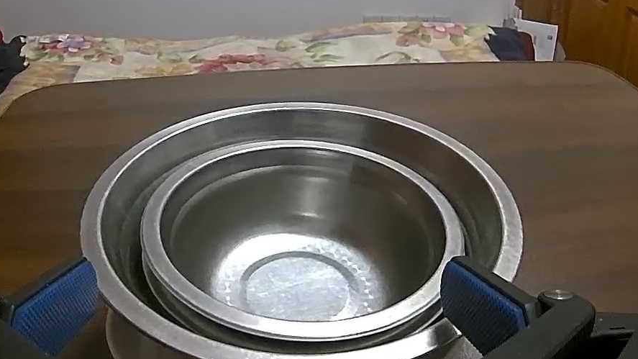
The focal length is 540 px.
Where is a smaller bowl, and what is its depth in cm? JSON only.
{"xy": [275, 237], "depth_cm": 25.1}
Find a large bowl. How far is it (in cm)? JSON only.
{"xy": [462, 176], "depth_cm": 22.7}
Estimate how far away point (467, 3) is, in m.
2.35
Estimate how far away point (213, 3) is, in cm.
226.8
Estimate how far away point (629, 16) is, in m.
1.53
